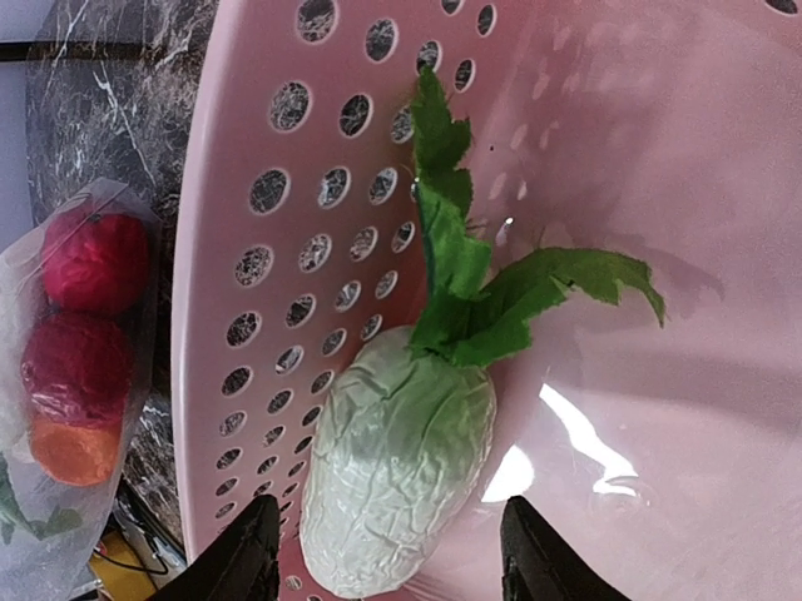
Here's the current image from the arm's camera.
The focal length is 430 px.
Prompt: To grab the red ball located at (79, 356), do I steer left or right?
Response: Left.

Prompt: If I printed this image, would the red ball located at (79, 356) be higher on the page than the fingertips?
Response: Yes.

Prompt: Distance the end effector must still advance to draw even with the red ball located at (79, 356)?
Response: 0.091 m.

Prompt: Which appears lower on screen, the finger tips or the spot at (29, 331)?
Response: The finger tips.

